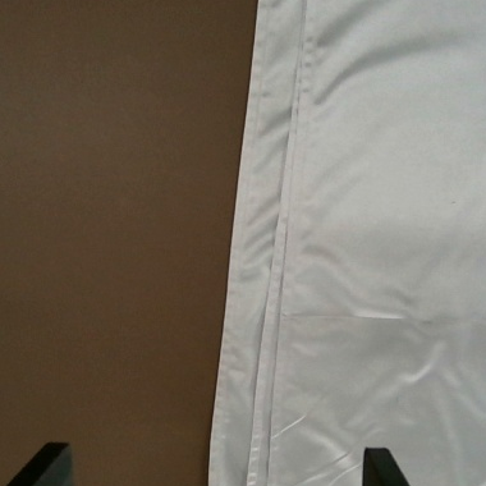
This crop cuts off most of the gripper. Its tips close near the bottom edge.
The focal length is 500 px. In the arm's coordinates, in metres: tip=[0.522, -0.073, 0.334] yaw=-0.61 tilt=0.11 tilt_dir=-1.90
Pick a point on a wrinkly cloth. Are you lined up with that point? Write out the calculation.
Wrinkly cloth: pixel (440, 303)
Where the gripper would land: (229, 282)
Gap right in the image ≈ 0.216 m
Gap up in the image ≈ -0.028 m
Image right, in the arm's axes = (cos(yaw), sin(yaw)) = (cos(-0.61), sin(-0.61)) = (0.820, -0.573)
Image up, in the arm's axes = (-sin(yaw), cos(yaw)) = (0.573, 0.820)
Move = gap right * image right + gap up * image up = 0.216 * (0.820, -0.573) + (-0.028) * (0.573, 0.820) = (0.161, -0.147) m
Goal = tip + move = (0.522, -0.073) + (0.161, -0.147) = (0.683, -0.220) m
Distance to move = sqrt(0.161^2 + (-0.147)^2) = 0.218 m
Lined up (within 0.02 m)? 0.218 >= 0.02, so no
